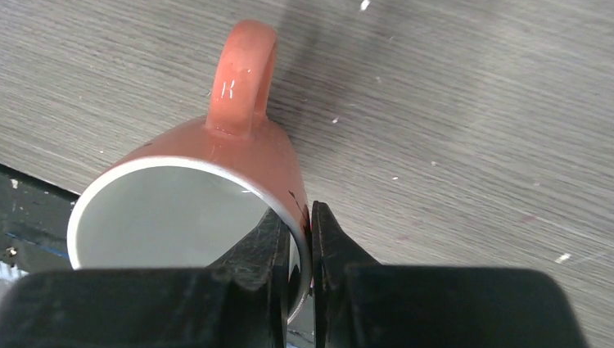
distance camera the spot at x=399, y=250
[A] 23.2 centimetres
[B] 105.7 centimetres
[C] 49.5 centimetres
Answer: [A]
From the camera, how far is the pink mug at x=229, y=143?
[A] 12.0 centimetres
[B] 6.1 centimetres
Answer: [A]
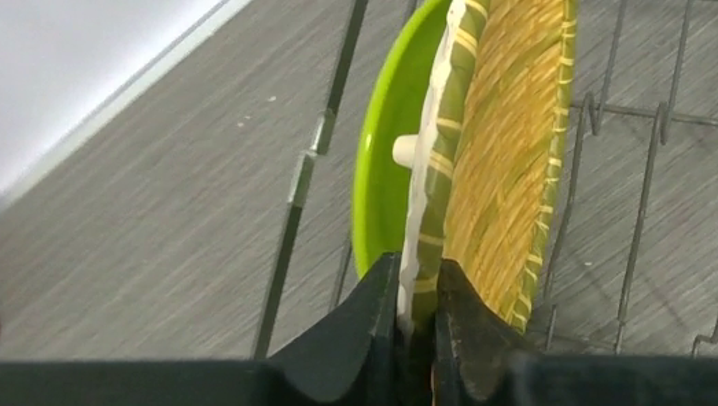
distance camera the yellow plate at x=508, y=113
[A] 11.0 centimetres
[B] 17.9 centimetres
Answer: [B]
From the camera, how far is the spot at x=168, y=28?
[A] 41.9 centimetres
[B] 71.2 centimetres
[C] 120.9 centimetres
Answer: [A]
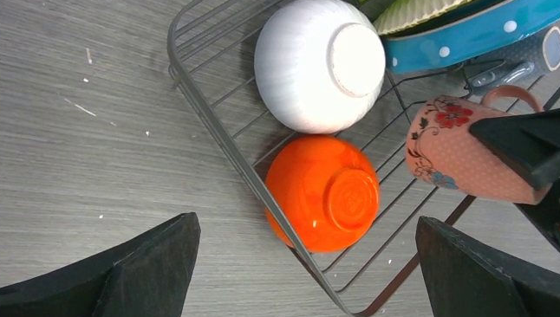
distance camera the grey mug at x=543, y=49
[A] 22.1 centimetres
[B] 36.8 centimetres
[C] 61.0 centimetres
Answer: [B]
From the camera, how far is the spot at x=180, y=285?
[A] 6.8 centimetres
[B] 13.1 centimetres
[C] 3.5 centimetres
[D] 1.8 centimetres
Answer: [B]
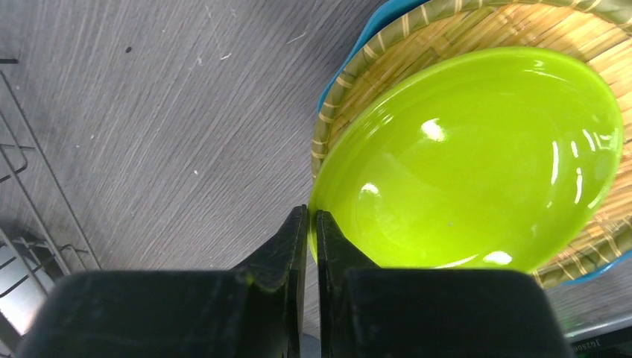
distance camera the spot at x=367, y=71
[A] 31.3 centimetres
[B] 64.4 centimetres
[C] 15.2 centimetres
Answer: [C]
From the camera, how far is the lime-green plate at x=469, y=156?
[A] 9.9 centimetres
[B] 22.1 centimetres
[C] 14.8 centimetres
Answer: [C]
